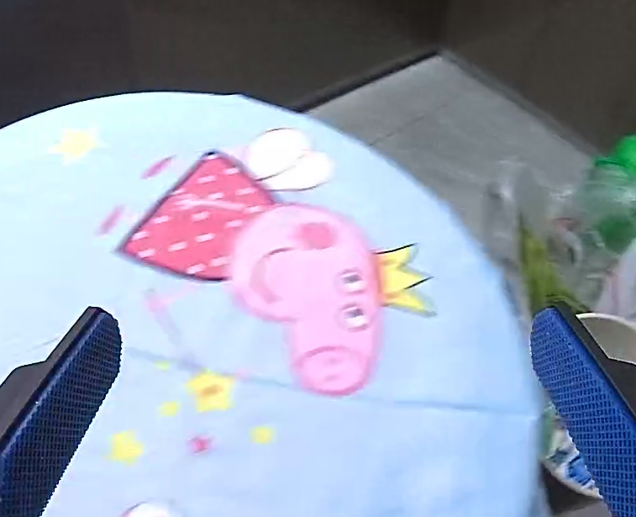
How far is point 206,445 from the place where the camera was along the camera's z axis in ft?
0.969

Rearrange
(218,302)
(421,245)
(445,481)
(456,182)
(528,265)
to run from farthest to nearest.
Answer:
(456,182) → (528,265) → (421,245) → (218,302) → (445,481)

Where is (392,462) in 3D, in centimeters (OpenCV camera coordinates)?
(4.4, 12.6, 29.7)

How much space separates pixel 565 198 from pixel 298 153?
2.813 ft

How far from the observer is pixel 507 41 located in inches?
53.15

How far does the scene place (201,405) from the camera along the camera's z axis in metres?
0.310

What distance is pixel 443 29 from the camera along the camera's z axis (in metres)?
1.496

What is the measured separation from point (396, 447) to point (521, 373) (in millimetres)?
104

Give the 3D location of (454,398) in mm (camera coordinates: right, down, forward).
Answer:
(87, 94, 322)

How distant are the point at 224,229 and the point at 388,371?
162 mm

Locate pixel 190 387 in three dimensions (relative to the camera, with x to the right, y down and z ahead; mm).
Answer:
(-81, 84, 317)

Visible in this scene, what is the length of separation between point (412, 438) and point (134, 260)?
0.231m

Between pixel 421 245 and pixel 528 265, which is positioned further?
pixel 528 265

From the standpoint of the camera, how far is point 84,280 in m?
0.354

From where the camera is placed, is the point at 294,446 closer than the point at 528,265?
Yes

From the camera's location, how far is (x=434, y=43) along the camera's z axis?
4.995 ft

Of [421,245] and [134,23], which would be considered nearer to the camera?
[421,245]

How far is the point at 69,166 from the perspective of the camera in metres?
0.416

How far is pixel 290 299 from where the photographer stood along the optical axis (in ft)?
1.184

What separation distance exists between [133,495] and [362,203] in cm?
27.8

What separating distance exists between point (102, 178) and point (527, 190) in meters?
0.839

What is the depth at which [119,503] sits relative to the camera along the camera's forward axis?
0.267 metres

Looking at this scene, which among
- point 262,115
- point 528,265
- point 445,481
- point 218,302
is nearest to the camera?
point 445,481
